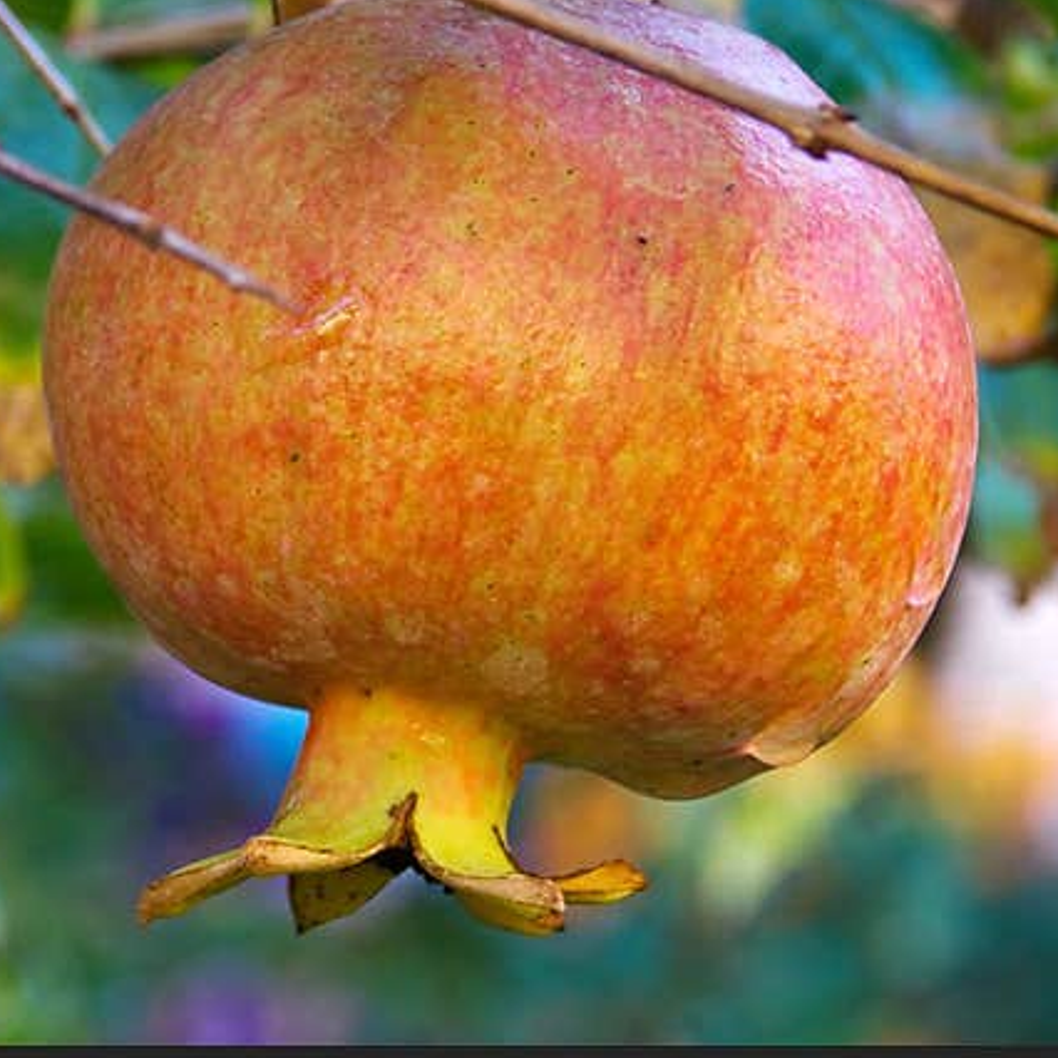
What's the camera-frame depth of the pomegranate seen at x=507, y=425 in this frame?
32.0cm
